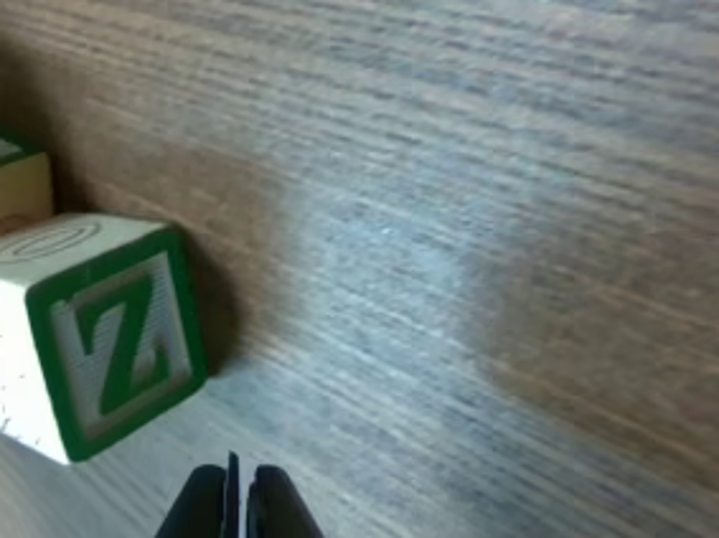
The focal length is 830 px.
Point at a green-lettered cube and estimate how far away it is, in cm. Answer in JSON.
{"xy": [64, 300], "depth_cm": 12.1}
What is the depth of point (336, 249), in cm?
11.2
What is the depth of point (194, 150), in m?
0.126
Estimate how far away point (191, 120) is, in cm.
12.4
